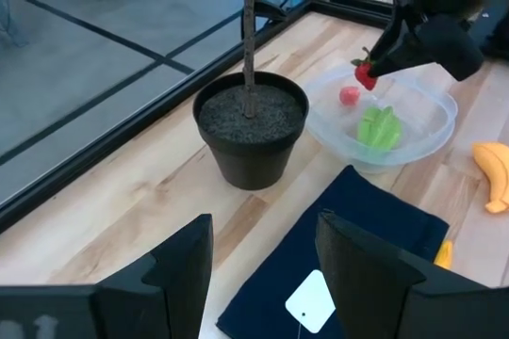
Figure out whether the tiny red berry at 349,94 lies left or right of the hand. Right
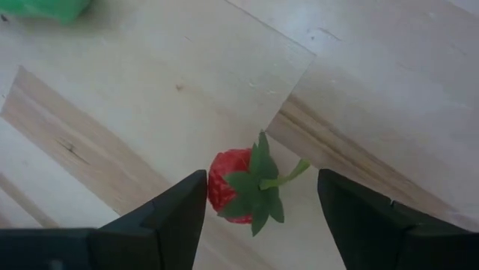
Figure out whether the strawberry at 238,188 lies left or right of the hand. Left
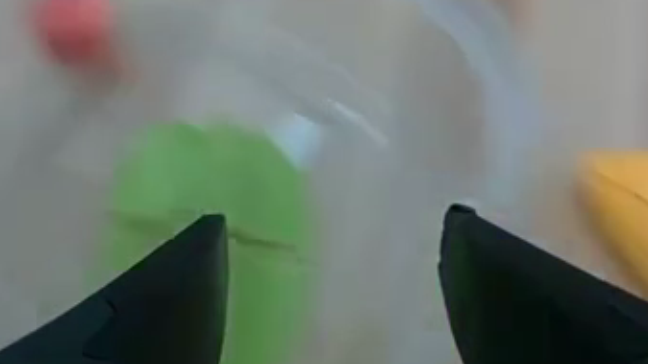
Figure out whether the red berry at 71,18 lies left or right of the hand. Left
